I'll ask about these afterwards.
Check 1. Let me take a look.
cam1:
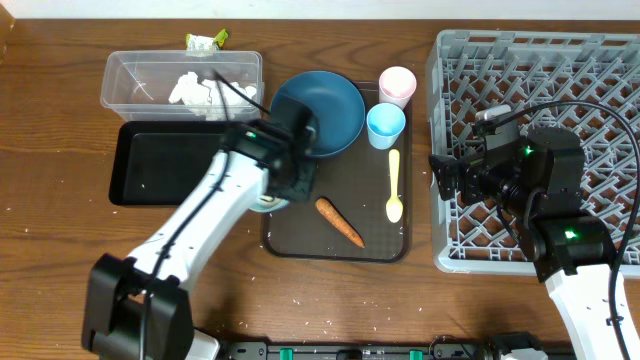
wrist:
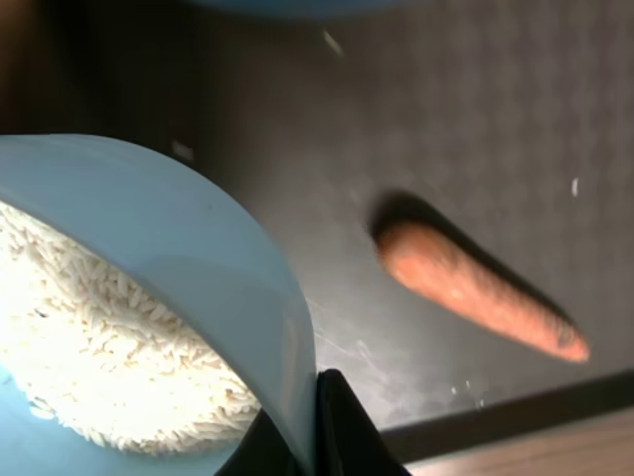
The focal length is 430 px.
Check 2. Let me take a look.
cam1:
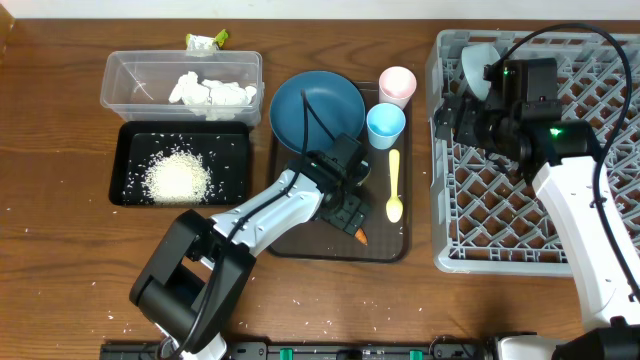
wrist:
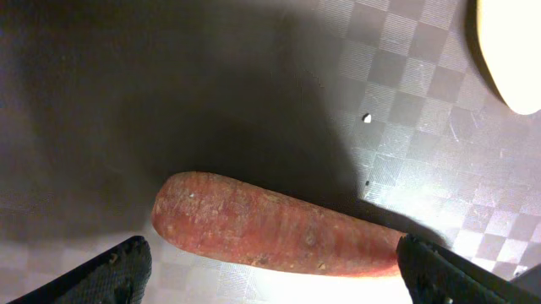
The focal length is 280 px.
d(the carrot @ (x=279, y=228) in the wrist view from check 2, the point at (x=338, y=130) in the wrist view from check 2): 4.4 cm
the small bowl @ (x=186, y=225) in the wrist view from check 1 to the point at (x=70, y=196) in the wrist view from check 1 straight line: 1.9 cm
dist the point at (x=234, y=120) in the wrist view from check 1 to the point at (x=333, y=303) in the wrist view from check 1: 9.3 cm
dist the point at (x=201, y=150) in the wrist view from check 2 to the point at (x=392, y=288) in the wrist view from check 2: 10.7 cm
